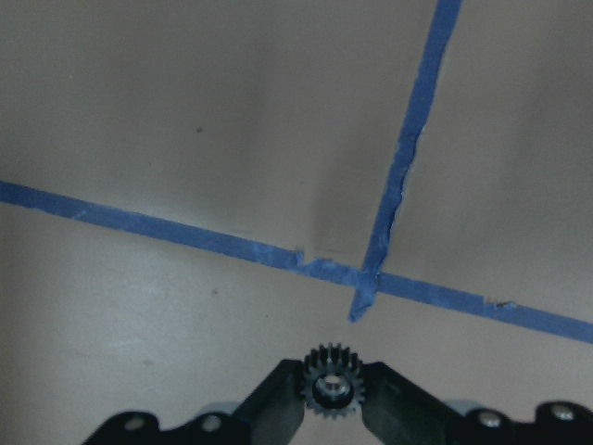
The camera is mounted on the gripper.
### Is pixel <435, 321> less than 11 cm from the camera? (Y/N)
N.

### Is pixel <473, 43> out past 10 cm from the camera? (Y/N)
Y.

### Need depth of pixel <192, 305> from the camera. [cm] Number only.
21.2

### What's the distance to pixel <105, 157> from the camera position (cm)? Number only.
20.0

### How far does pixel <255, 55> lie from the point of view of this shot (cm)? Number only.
18.9

